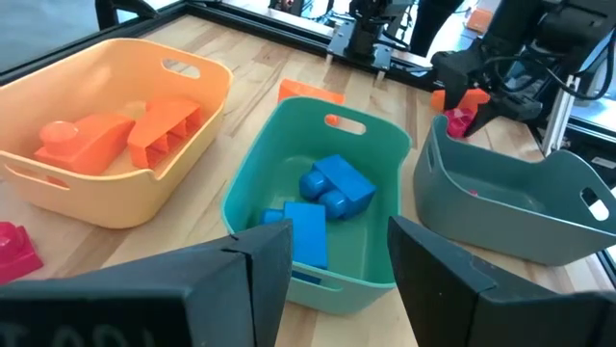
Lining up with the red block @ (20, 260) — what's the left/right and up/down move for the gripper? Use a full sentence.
Pointing the fingers straight at the red block @ (20, 260) calls for a shift of 0.218 m to the left and 0.077 m down.
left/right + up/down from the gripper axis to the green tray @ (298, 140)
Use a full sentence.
Move the gripper 0.025 m to the left and 0.030 m down.
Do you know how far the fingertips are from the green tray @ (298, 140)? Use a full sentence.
From the end effector fingertips to the green tray @ (298, 140) it is 0.265 m.
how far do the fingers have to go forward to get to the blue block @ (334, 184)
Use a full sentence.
Along the tool axis, the blue block @ (334, 184) sits beyond the tool tip by 0.206 m.
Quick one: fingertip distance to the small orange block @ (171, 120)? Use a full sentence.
Distance from the claw tips to the small orange block @ (171, 120) is estimated at 0.287 m.
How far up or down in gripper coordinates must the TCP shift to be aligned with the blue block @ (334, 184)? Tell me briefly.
The gripper should go 0.064 m down.
